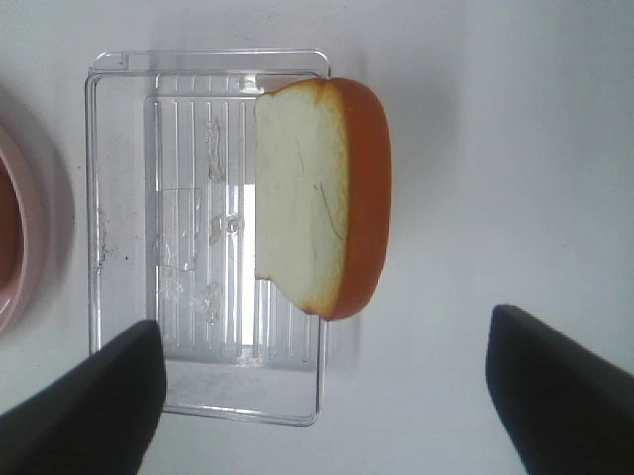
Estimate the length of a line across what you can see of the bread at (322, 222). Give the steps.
Real size: about 9.7 cm
Opposite edges: (322, 316), (323, 80)
Size in the image = sqrt((323 - 322)^2 + (316 - 80)^2) = 236 px
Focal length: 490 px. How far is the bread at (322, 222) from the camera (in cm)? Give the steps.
Distance = focal length * real size / size in the image = 490 * 9.7 / 236 = 20.1 cm
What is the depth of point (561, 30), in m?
0.279
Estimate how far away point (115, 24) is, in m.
0.316
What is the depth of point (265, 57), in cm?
30.4
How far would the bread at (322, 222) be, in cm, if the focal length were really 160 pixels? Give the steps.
Distance = focal length * real size / size in the image = 160 * 9.7 / 236 = 6.6 cm
